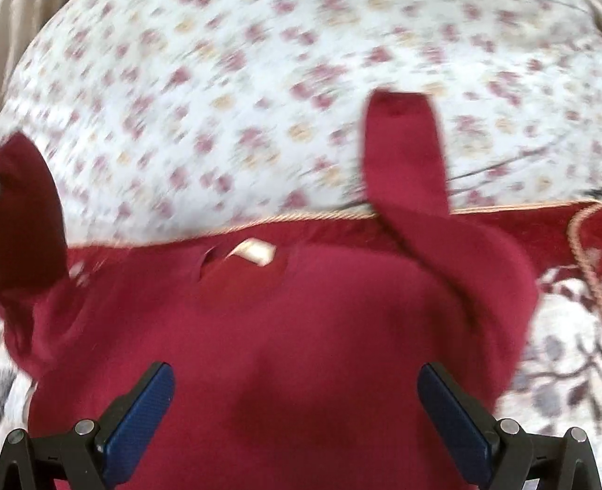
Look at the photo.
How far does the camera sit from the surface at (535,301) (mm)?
155mm
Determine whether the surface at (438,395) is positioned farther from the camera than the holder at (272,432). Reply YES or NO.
I can't find the holder in this picture.
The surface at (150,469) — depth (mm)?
130mm
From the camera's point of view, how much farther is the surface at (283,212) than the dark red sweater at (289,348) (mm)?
154mm
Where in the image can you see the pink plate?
This photo doesn't show any pink plate.
